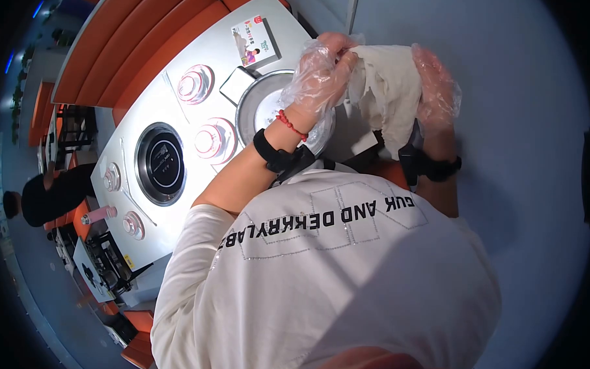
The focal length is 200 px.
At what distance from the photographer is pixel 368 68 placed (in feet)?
0.738

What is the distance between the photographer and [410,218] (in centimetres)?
17.1

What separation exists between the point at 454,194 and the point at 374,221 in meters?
0.220

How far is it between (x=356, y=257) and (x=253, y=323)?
101mm

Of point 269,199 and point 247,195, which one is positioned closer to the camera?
point 269,199

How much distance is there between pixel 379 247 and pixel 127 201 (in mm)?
1185

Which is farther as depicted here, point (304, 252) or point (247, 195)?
point (247, 195)

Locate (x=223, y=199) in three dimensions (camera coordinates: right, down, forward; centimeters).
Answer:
(-10.5, 2.3, 27.8)

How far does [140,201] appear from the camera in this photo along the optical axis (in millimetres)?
797

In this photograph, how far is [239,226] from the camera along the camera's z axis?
202 millimetres

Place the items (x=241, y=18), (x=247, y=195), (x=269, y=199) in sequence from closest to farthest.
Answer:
(x=269, y=199) → (x=247, y=195) → (x=241, y=18)

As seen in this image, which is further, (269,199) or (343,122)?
(343,122)

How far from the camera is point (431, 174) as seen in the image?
273 millimetres

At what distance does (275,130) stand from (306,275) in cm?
19.0

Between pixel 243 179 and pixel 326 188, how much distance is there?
0.124 meters

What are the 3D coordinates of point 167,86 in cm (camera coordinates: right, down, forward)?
(-54.9, -41.8, 65.6)

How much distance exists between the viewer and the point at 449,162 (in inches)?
9.35

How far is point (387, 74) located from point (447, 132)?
0.118 metres

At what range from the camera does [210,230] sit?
24.0 centimetres

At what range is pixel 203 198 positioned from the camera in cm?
27.8

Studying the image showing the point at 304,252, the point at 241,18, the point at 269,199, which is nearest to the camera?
the point at 304,252

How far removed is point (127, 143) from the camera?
75.1 cm

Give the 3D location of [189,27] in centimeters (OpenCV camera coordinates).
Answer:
(-73.6, -109.4, 92.6)
